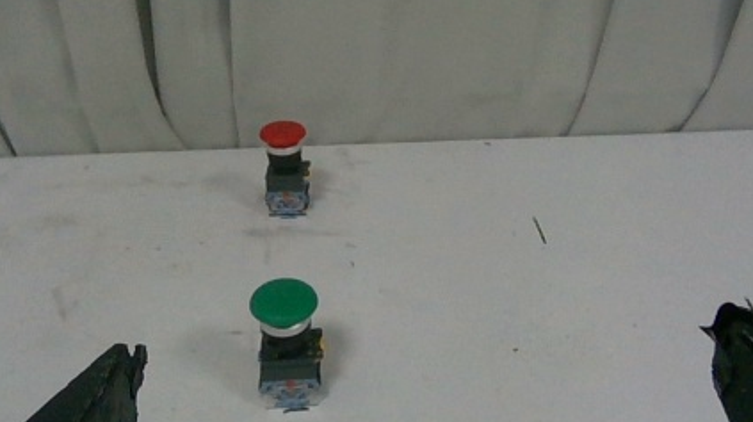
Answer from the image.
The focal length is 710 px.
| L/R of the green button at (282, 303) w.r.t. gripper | left |
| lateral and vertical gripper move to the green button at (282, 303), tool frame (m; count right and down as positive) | (-0.042, 0.189) |
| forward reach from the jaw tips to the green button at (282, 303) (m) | 0.241 |
